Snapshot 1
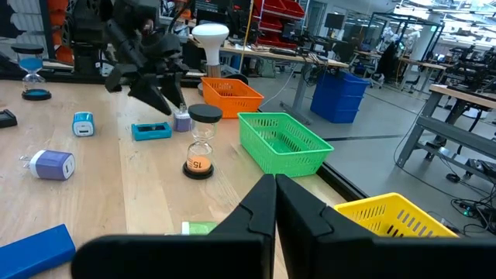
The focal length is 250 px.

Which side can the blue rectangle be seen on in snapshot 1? left
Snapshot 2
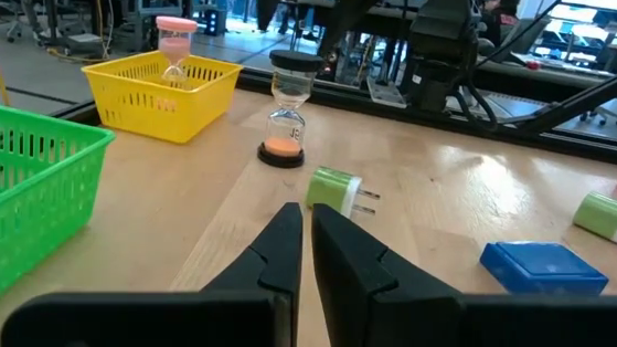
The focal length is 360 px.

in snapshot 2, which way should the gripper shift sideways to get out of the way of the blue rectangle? left
